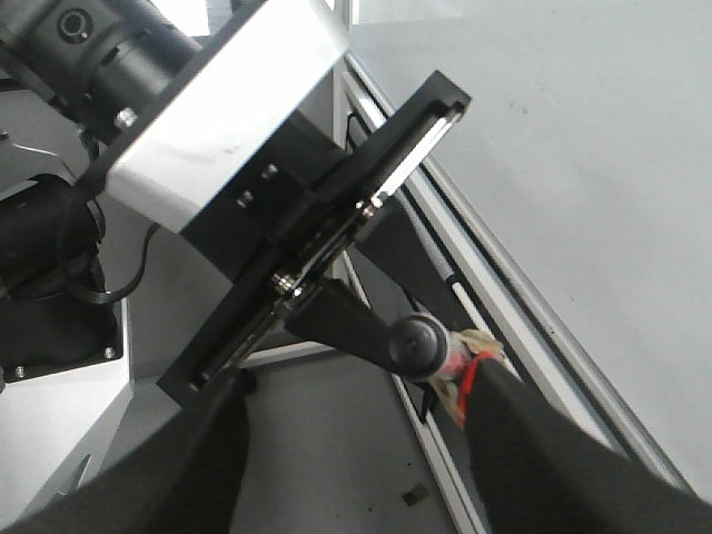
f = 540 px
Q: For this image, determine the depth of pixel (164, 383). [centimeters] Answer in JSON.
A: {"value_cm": 20.0}
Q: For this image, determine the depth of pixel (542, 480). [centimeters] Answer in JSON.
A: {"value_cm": 8.0}
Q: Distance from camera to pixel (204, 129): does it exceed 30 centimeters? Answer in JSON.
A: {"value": false}
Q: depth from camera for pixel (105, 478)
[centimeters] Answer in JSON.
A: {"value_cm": 7.3}
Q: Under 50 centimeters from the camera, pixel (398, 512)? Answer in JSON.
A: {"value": false}
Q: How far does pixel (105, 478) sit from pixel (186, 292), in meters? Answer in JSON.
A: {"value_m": 1.113}
